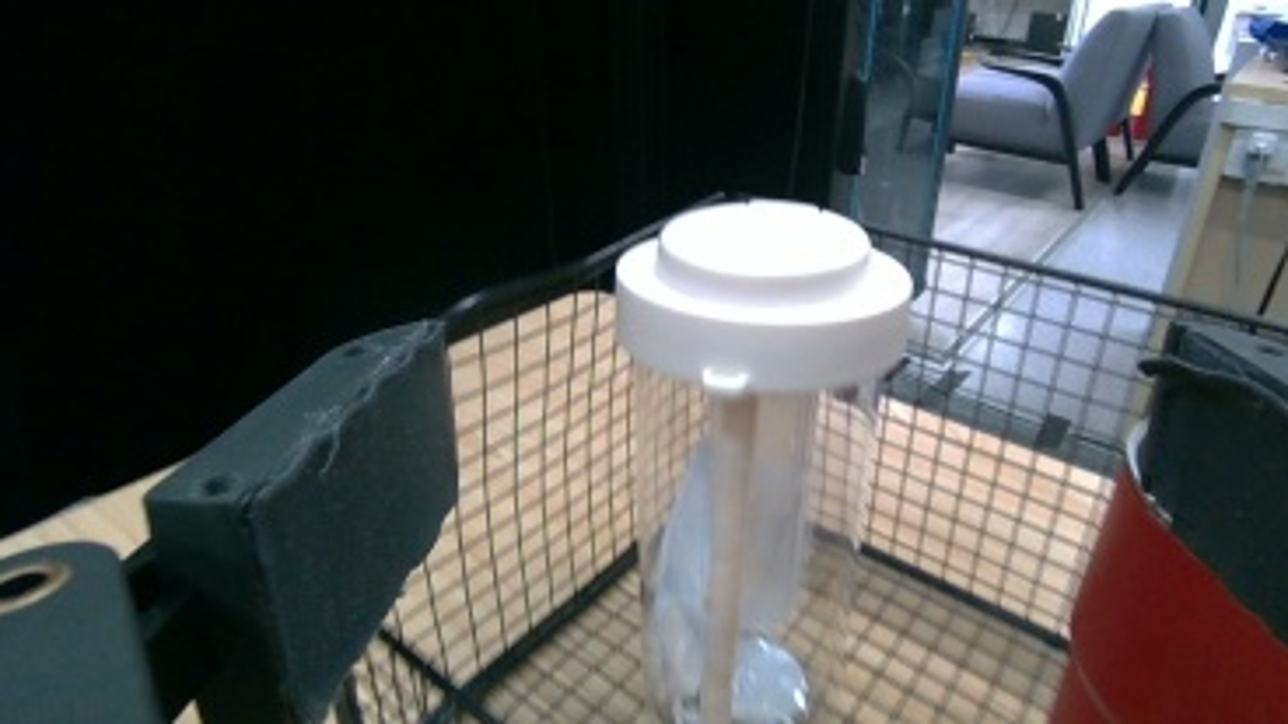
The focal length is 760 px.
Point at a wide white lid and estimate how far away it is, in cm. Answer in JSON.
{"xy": [764, 299], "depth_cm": 18.7}
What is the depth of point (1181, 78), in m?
3.13
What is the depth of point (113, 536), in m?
0.35
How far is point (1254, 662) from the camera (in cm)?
16.9
